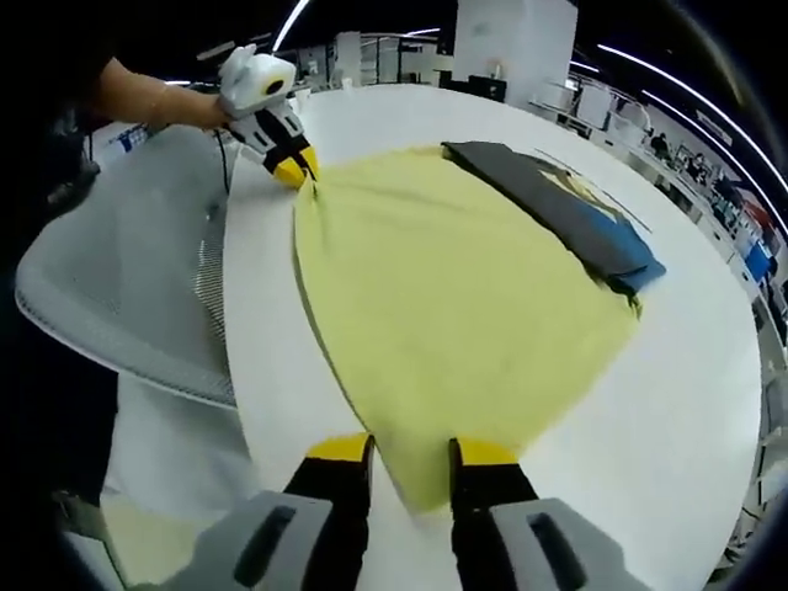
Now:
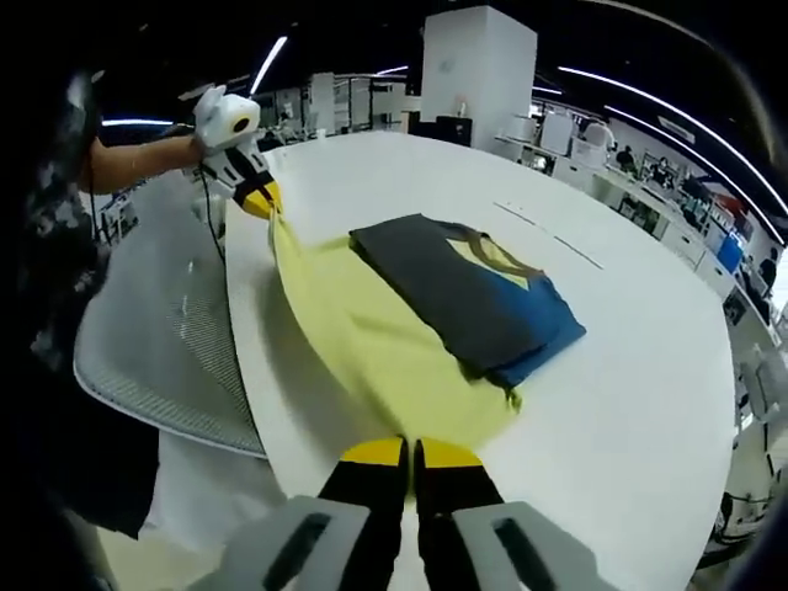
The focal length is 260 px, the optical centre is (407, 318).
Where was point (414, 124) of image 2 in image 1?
[445, 83]
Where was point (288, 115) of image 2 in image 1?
[313, 72]
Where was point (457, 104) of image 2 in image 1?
[491, 66]
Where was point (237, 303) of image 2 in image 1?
[238, 224]
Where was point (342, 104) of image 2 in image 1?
[370, 62]
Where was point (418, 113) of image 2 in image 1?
[449, 73]
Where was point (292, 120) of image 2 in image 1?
[316, 76]
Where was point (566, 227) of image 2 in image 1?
[613, 187]
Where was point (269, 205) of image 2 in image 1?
moved
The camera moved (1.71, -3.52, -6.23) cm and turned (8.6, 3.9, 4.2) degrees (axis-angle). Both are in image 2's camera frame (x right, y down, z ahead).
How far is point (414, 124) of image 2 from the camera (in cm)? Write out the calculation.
In image 1: (445, 83)
Lens distortion: too large to triangulate
Depth ≈ 262.4 cm
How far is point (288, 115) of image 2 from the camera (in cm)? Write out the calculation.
In image 1: (313, 72)
Lens distortion: too large to triangulate
Depth ≈ 399.0 cm
